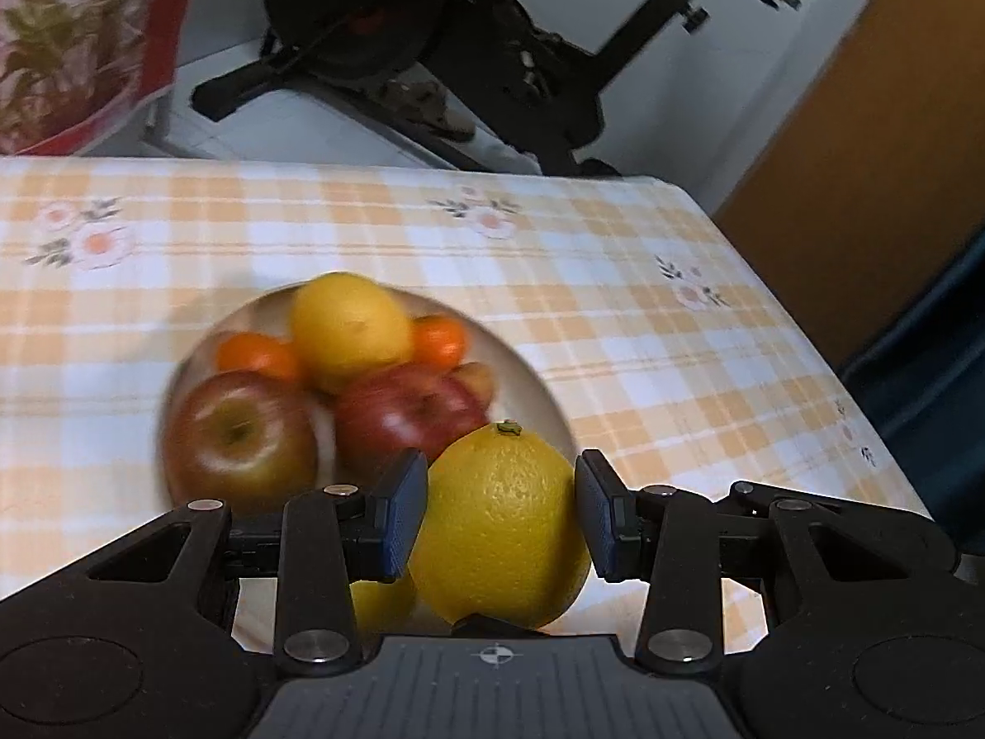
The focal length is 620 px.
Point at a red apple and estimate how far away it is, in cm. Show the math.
Pixel: (411, 405)
Edge pixels: (336, 444), (468, 390)
Span in the image = √((468 − 336)² + (444 − 390)²) = 143 px
Physical span ≈ 5.8 cm
Depth = focal length × physical span / span in the image = 620 × 5.8 / 143 = 25.1 cm
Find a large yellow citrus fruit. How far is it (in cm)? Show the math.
Pixel: (347, 327)
Edge pixels: (295, 350), (398, 302)
Span in the image = √((398 − 295)² + (350 − 302)²) = 114 px
Physical span ≈ 5.1 cm
Depth = focal length × physical span / span in the image = 620 × 5.1 / 114 = 27.7 cm
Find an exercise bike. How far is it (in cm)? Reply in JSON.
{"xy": [361, 2], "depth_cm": 114.5}
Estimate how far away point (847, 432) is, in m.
0.450
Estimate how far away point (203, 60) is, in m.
1.300
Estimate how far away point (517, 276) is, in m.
0.416
